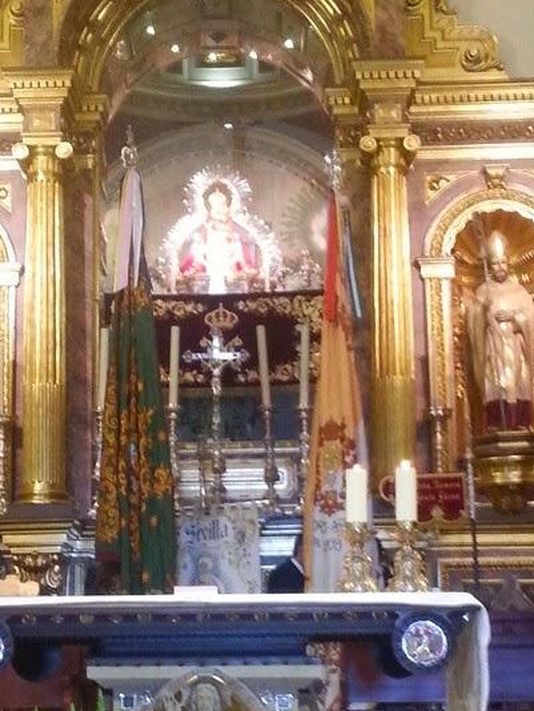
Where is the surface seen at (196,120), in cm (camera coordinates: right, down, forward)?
(-78, -255, 1596)

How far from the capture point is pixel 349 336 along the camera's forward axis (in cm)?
850

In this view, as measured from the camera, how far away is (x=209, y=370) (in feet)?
39.5

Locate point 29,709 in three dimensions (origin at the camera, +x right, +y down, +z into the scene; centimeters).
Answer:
(-136, 203, 805)

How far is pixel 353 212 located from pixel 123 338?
3732 mm

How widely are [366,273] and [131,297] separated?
343 cm

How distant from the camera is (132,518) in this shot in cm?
801

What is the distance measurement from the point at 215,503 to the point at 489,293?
2.74 m

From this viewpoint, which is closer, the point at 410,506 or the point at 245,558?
the point at 410,506

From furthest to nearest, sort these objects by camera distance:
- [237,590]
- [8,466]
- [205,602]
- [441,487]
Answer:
[8,466]
[441,487]
[237,590]
[205,602]

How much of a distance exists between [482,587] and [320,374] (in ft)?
7.77

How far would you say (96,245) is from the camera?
11314 mm

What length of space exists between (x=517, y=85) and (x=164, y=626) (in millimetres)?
7051

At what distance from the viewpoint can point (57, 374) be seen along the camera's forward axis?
34.1ft

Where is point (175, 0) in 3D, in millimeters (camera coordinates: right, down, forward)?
(-743, -2827, 11788)

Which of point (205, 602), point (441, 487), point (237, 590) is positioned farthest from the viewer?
point (441, 487)

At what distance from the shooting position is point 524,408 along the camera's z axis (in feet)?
34.0

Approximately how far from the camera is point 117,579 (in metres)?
8.79

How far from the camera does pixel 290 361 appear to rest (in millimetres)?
12389

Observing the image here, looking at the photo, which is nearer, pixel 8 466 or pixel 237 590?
pixel 237 590

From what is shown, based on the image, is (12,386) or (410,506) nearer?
(410,506)

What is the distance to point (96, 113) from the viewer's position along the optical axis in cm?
1133

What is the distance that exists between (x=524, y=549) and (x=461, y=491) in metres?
1.45
